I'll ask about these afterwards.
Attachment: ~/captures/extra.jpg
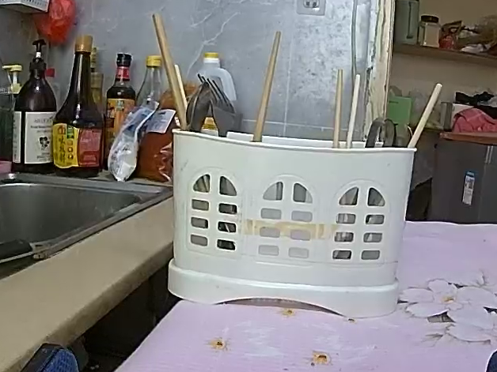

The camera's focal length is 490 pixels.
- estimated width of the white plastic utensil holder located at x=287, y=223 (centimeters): 11
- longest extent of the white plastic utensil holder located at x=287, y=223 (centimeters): 17
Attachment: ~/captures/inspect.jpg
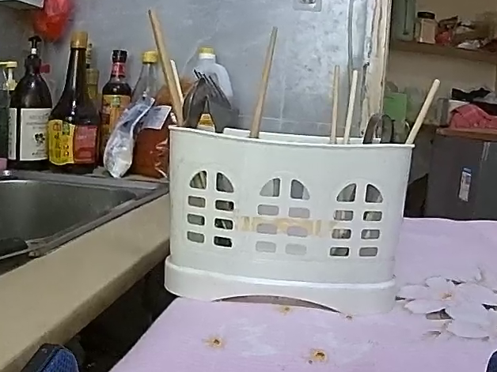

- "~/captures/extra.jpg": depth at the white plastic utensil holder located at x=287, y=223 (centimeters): 34
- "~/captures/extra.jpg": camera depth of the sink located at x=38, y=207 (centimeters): 77
